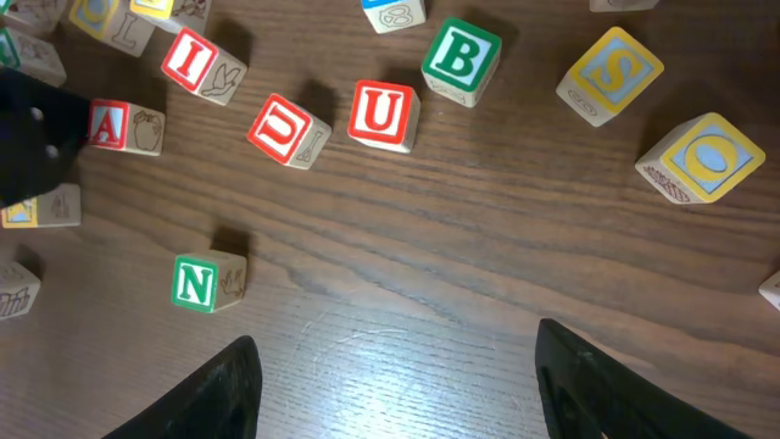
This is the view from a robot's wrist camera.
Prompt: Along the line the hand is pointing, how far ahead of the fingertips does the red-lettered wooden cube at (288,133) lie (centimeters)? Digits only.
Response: 14.2

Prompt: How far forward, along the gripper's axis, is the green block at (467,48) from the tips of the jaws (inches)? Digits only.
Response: 5.4

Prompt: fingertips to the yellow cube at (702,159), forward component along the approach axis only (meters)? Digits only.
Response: 0.094

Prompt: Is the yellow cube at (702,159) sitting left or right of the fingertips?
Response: right

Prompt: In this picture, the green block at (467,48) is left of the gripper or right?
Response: right

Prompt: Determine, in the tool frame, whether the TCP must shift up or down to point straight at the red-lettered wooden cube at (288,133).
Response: up

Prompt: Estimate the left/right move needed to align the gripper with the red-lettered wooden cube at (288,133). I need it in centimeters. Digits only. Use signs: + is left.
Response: +5.4

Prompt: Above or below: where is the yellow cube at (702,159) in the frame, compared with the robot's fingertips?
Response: above

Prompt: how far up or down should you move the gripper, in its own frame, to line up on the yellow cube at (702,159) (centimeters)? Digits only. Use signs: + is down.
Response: -2.4

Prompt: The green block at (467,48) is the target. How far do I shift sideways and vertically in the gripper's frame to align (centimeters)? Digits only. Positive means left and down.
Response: (-3.9, -6.6)

